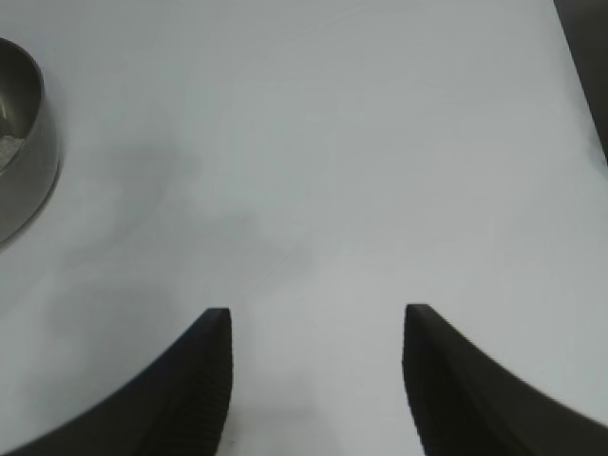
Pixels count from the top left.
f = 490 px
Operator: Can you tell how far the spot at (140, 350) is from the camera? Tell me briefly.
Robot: 28 centimetres.
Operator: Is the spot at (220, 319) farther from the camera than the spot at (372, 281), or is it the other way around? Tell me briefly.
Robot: The spot at (372, 281), by depth.
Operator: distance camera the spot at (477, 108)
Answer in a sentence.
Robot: That's 39 centimetres.
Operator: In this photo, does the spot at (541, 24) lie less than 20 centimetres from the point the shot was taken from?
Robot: no
